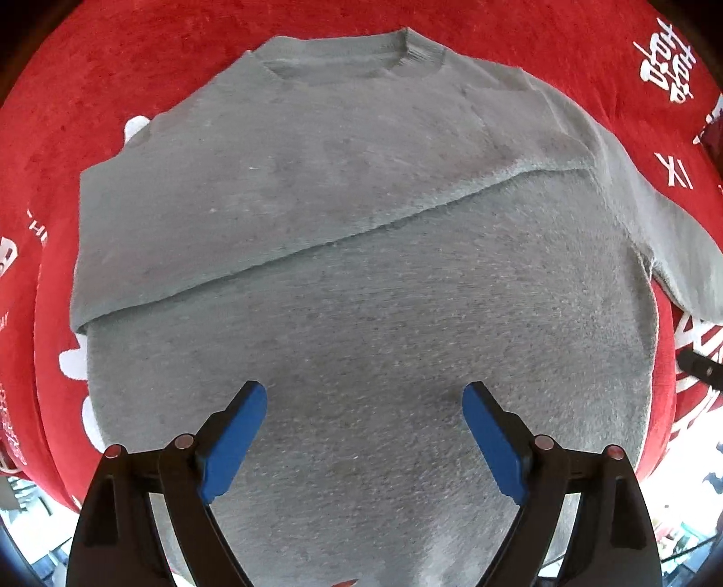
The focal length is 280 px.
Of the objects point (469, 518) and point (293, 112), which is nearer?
point (469, 518)

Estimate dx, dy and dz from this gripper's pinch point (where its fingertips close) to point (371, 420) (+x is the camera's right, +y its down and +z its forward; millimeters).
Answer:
(4, 14, -17)

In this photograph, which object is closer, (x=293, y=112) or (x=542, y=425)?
(x=542, y=425)

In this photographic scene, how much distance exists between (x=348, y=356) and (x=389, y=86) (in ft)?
0.625

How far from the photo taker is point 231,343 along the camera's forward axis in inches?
4.82

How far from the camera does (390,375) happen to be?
0.391 ft

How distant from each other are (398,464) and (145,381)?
140 mm

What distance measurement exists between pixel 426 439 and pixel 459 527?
0.052 meters

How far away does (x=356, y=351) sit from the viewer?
122 mm

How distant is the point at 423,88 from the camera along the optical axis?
16.0cm

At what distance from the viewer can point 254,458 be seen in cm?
10.9

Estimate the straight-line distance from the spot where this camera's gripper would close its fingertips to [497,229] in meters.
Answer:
0.109

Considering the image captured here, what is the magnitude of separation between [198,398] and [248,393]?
0.146 ft

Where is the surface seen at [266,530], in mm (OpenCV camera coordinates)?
(-48, 110, 99)

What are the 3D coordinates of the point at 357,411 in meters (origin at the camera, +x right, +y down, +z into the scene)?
(-0.003, 0.045, 0.115)

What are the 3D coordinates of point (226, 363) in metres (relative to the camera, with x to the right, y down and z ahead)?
(-0.065, 0.027, 0.120)

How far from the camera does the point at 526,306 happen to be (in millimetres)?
126

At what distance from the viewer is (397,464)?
108mm

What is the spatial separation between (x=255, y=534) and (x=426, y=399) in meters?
0.112

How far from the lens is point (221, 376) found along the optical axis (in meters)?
0.118

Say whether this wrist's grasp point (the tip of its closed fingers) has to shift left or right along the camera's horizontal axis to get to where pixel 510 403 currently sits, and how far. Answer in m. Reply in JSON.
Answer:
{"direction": "right", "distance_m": 0.070}

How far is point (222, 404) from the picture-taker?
0.115m

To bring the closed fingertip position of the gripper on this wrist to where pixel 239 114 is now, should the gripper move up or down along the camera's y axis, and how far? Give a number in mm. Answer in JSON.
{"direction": "up", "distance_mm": 179}

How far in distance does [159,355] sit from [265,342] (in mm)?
66
